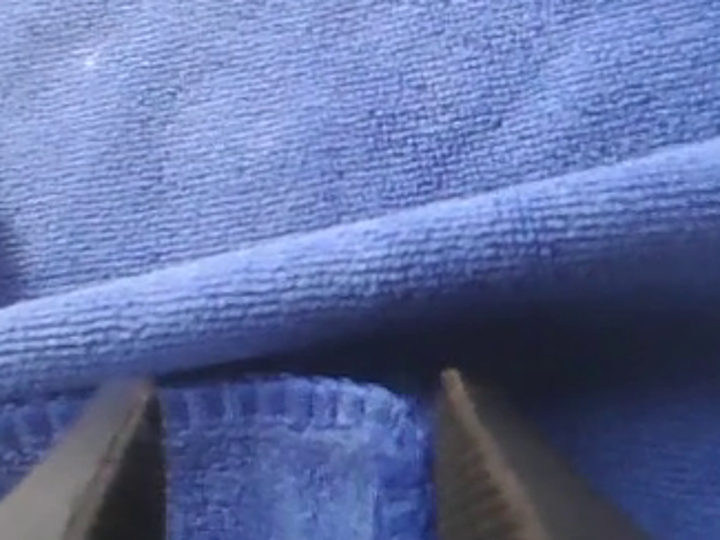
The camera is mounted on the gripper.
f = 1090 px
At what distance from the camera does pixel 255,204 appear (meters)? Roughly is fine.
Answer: about 0.16 meters
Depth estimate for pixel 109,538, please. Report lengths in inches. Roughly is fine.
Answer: about 4 inches
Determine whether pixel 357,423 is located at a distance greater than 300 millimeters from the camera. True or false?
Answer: false
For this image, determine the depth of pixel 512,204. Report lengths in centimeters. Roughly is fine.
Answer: about 14 centimeters
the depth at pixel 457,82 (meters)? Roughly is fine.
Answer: about 0.16 meters
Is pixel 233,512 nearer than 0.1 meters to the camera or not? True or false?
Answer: false
